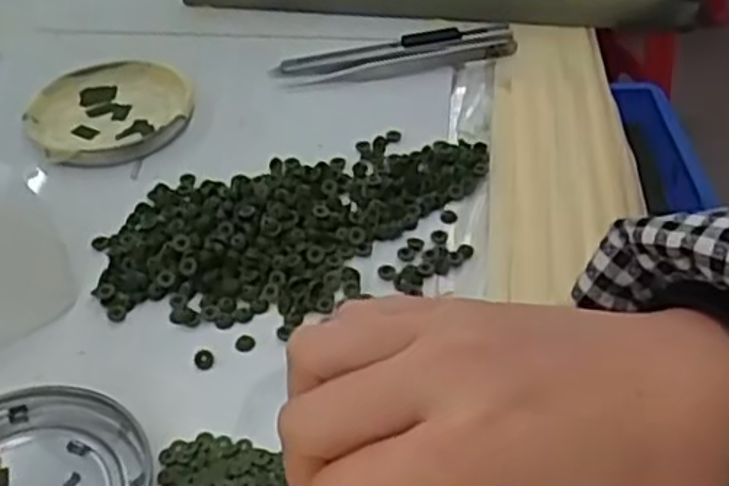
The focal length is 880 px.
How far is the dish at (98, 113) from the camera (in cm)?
43.9
